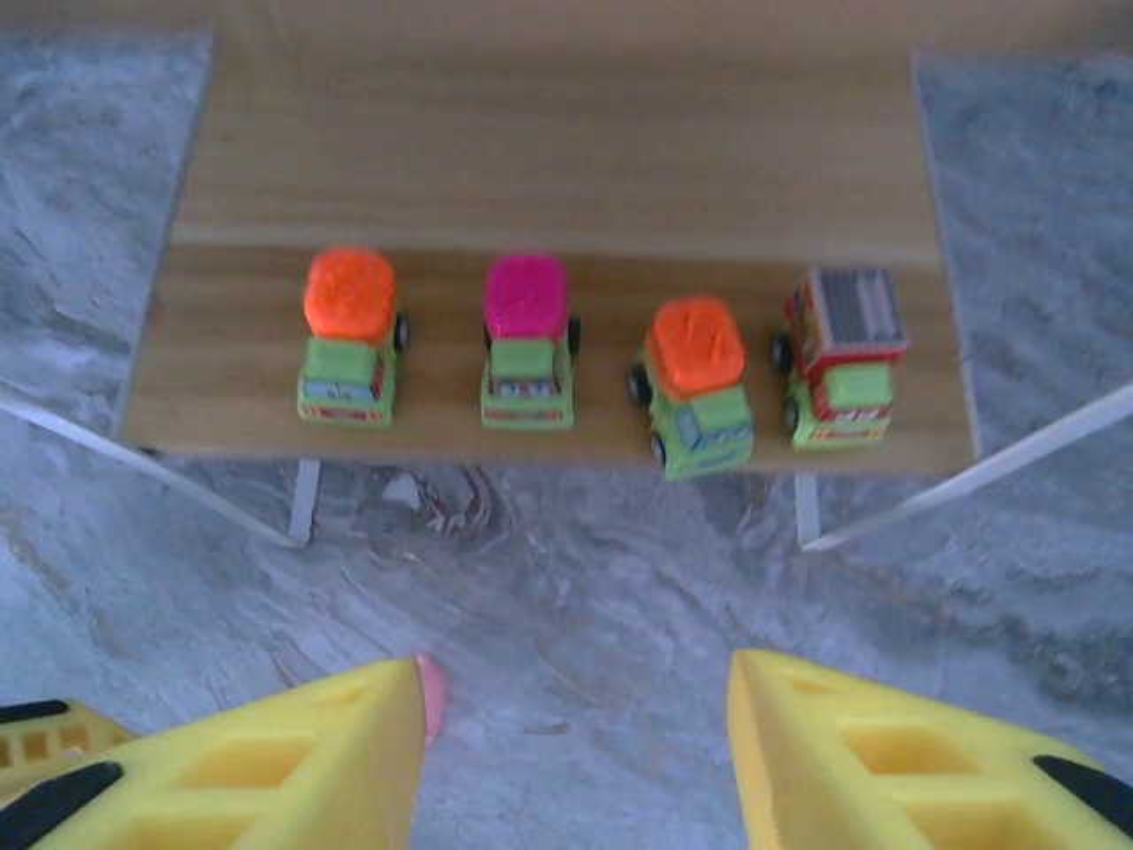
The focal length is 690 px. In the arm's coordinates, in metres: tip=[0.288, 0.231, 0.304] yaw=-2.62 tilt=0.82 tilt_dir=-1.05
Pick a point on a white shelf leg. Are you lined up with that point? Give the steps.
White shelf leg: at (1017, 459)
Going straight down, the gripper lands at: (578, 699)
Offset right in the picture: about 0.133 m
Offset up in the picture: about 0.063 m
Picture right, in the arm's axes = (cos(yaw), sin(yaw)) = (cos(-2.62), sin(-2.62)) = (-0.867, -0.498)
Picture up, in the arm's axes = (-sin(yaw), cos(yaw)) = (0.498, -0.867)
Move = offset right * picture right + offset up * picture up = 0.133 * (-0.867, -0.498) + 0.063 * (0.498, -0.867) = (-0.084, -0.121) m
Target = tip + move = (0.288, 0.231) + (-0.084, -0.121) = (0.204, 0.110) m
Distance to move = sqrt((-0.084)^2 + (-0.121)^2) = 0.147 m
Lined up (within 0.02 m)? 0.147 >= 0.02, so no
